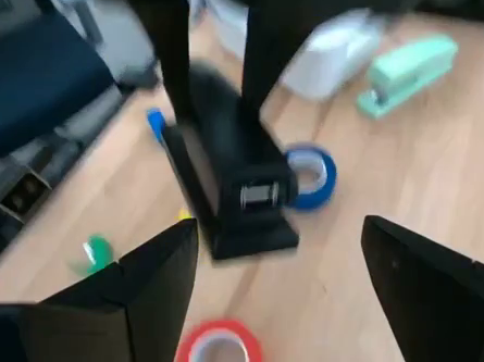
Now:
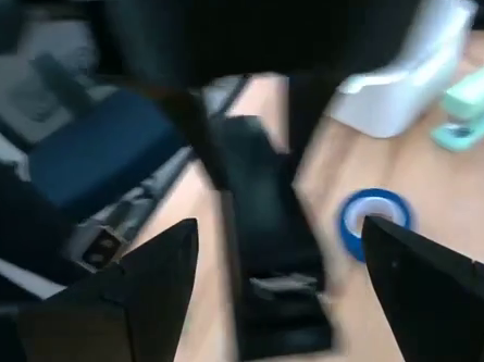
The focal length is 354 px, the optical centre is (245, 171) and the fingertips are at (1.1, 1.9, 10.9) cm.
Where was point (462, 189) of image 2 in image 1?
[377, 151]
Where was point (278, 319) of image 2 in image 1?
[249, 225]
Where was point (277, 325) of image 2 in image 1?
[248, 230]
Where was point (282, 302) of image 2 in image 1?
[253, 211]
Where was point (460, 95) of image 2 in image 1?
[385, 67]
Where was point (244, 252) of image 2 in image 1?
[217, 167]
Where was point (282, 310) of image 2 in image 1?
[252, 217]
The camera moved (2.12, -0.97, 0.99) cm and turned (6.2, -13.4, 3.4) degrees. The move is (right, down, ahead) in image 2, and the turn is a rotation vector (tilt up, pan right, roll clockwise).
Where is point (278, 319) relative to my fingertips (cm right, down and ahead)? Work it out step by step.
Same point in image 1: (249, 225)
Lens distortion: small
Corrected for the turn = (249, 225) rotated by (-6.2, 13.4, -3.4) degrees = (339, 265)
Disparity in x = 339 - 278 = 61 px
Pixels from centre = 339 - 245 = 94 px
Depth = (focal length * move right - pixels from centre * move ahead) / disparity = (354 * 2.12 - 94 * 0.99) / 61 = (750.48 - 93.06) / 61 = 657.42 / 61 = 10.8 cm
Right of the camera = (x - centre x) * depth / focal length = (278 - 245) * 10.8 / 354 = 1.0 cm
Down from the camera = (y - centre y) * depth / focal length = (319 - 171) * 10.8 / 354 = 4.5 cm
Offset = (right, down, depth) - fingertips = (1.0, 4.5, 10.8) - (1.1, 1.9, 10.9) = (-0.1, 2.6, -0.1) cm
Is that point where the fingertips would close? no
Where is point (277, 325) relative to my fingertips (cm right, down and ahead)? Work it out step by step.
Same point in image 1: (248, 230)
Lens distortion: small
Corrected for the turn = (248, 230) rotated by (-6.2, 13.4, -3.4) degrees = (339, 270)
Disparity in x = 339 - 277 = 62 px
Pixels from centre = 339 - 245 = 94 px
Depth = (focal length * move right - pixels from centre * move ahead) / disparity = (354 * 2.12 - 94 * 0.99) / 62 = (750.48 - 93.06) / 62 = 657.42 / 62 = 10.6 cm
Right of the camera = (x - centre x) * depth / focal length = (277 - 245) * 10.6 / 354 = 1.0 cm
Down from the camera = (y - centre y) * depth / focal length = (325 - 171) * 10.6 / 354 = 4.6 cm
Offset = (right, down, depth) - fingertips = (1.0, 4.6, 10.6) - (1.1, 1.9, 10.9) = (-0.1, 2.7, -0.3) cm
Is that point where the fingertips would close? no
